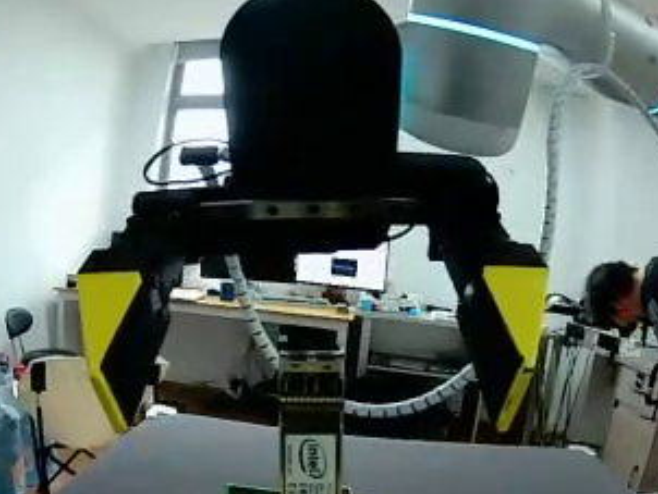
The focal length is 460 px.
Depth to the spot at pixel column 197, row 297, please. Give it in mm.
2573 mm.
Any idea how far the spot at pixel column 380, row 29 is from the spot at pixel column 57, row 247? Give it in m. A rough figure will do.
Roughly 2.92 m in a straight line.
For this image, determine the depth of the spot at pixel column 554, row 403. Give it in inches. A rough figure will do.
The depth is 93 in.
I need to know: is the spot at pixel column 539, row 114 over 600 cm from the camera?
no
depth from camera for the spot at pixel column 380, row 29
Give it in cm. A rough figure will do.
Around 16 cm.
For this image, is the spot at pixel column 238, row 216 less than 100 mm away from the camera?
no
